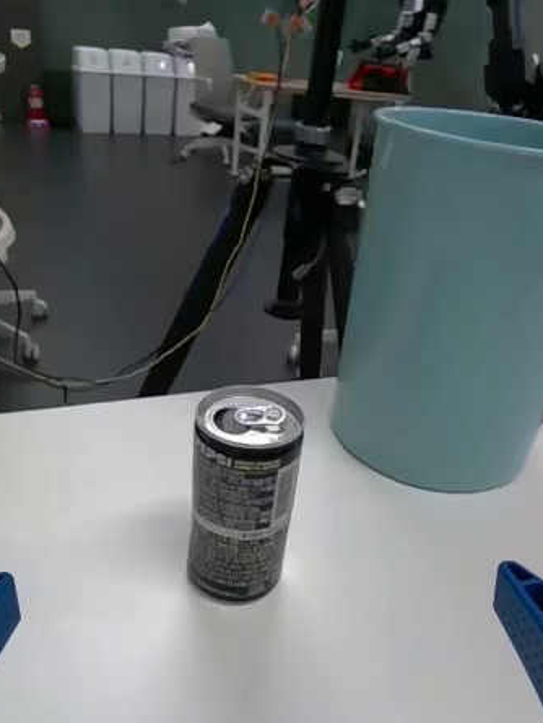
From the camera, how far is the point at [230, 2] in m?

about 6.399 meters

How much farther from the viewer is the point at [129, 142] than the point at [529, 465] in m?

about 5.547 meters

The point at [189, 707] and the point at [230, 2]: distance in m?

about 7.136 meters

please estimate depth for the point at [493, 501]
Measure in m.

about 0.428 meters

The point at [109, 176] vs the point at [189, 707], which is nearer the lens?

the point at [189, 707]

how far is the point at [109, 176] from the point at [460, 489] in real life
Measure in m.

about 4.784 meters

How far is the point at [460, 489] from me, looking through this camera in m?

about 0.431 meters

